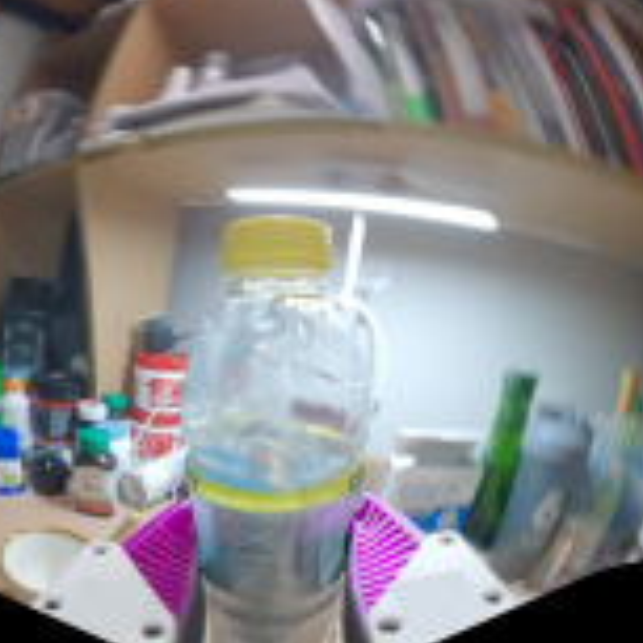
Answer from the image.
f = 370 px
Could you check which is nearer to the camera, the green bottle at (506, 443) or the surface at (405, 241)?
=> The green bottle at (506, 443).
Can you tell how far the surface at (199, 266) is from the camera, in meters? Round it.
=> Approx. 0.73 m.
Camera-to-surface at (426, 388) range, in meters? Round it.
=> Approx. 0.65 m.
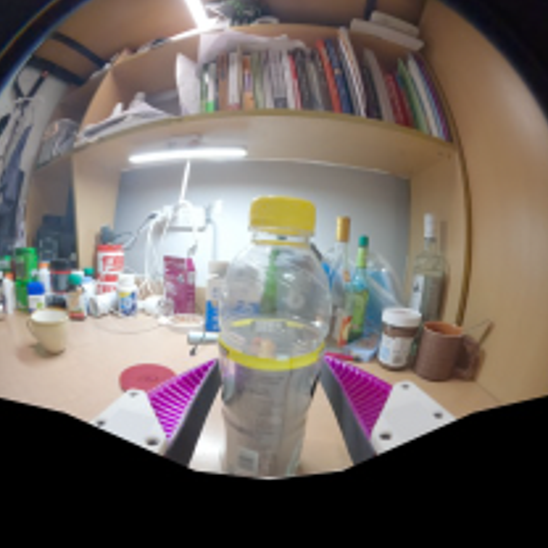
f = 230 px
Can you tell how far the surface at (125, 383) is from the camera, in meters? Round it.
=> Approx. 0.24 m.
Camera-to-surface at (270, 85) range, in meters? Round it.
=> Approx. 0.39 m.
